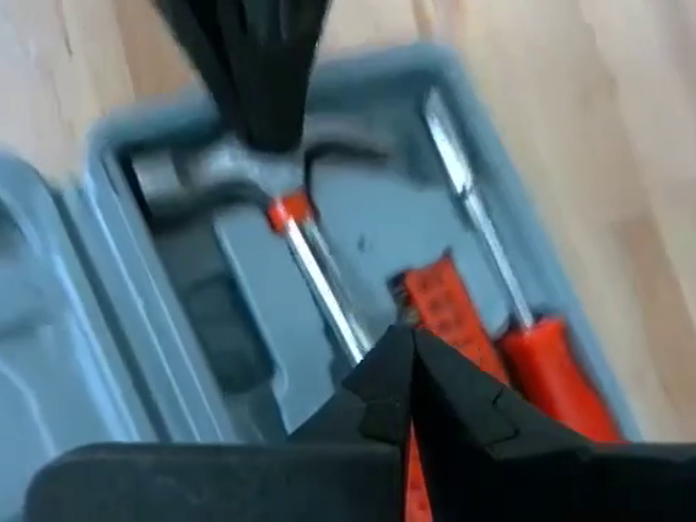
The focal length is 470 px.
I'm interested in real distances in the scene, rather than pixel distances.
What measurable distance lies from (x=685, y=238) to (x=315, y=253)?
173 mm

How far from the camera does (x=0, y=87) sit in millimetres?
134

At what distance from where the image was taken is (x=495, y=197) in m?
0.180

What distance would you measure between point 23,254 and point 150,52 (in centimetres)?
7.2

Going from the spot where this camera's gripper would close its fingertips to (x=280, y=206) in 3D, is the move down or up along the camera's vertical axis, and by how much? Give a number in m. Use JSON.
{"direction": "up", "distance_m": 0.037}

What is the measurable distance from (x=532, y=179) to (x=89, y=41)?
0.530ft

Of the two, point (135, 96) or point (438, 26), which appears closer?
point (135, 96)

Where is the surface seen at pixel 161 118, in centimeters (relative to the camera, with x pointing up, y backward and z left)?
(4.0, -13.5, 5.3)

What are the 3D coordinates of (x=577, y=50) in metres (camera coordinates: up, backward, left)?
(0.096, -0.208, -0.104)

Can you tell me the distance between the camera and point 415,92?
178mm

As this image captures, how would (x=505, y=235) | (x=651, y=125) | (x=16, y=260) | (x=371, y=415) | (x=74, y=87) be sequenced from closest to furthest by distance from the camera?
(x=371, y=415) < (x=16, y=260) < (x=74, y=87) < (x=505, y=235) < (x=651, y=125)

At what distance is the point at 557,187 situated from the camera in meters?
0.189

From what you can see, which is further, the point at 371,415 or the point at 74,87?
the point at 74,87

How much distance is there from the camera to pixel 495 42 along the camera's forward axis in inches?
7.64

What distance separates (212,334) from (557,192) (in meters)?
0.144

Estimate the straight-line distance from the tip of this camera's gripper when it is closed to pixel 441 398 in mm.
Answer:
33

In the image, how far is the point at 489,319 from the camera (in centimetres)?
16.7

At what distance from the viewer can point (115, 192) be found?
0.128 m

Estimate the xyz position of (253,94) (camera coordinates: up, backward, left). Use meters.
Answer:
(0.044, -0.126, 0.025)

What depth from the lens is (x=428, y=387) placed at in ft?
0.279

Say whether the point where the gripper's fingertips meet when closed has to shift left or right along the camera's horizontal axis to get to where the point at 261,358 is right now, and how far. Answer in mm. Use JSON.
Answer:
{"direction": "left", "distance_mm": 41}

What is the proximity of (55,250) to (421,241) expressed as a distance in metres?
0.111

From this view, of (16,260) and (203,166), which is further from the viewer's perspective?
(203,166)

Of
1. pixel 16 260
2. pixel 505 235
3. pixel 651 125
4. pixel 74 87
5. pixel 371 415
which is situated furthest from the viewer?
pixel 651 125

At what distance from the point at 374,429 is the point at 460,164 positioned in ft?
0.445

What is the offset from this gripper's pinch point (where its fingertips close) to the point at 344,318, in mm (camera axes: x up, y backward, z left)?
(2, -44, 16)

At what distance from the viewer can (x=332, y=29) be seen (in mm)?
171
